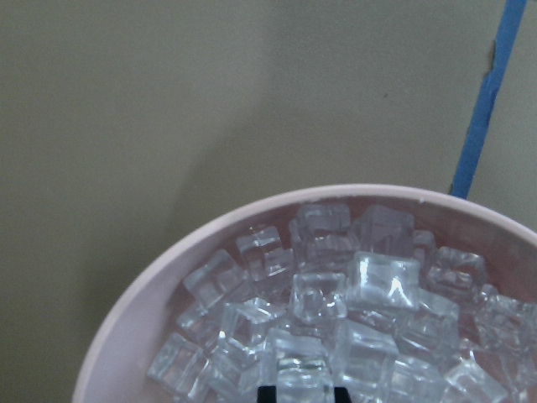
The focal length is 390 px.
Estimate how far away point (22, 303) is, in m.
0.237
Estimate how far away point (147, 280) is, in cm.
12.5
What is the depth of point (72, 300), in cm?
23.5
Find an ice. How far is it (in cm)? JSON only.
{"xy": [381, 280], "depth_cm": 14.8}
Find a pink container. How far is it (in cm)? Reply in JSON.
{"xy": [131, 335], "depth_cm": 15.2}
